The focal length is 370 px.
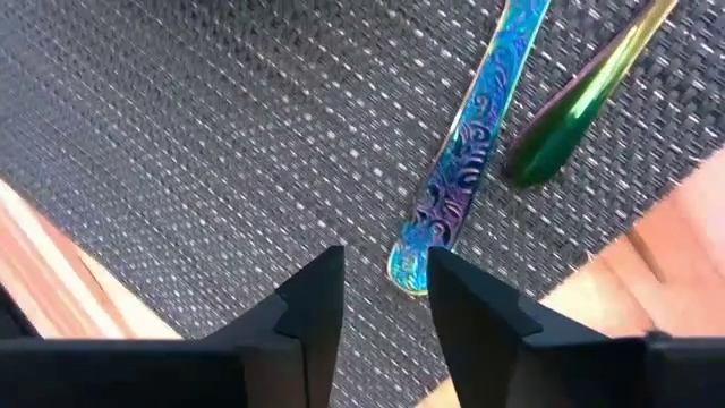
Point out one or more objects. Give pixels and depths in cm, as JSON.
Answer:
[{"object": "blue patterned utensil", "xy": [470, 170], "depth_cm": 11.6}]

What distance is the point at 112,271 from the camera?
18.1 centimetres

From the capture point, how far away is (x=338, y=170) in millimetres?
129

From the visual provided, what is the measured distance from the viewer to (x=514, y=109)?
0.356 feet

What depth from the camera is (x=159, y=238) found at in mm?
165

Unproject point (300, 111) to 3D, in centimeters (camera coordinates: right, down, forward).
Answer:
(-2.1, -3.2, 12.8)

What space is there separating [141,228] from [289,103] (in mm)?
96

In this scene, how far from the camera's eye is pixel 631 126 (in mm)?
100

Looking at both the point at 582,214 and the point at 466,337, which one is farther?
the point at 582,214

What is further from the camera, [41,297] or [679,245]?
[41,297]

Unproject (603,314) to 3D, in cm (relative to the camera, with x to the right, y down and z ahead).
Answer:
(7.5, 3.4, 11.4)

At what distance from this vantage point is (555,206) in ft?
0.367

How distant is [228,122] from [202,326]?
0.319ft

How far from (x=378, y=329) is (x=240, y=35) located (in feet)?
0.388

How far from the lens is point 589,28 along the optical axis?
0.320ft

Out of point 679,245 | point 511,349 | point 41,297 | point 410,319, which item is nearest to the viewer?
point 511,349

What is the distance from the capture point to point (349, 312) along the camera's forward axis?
0.475 ft

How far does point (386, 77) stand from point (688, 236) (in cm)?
9.7
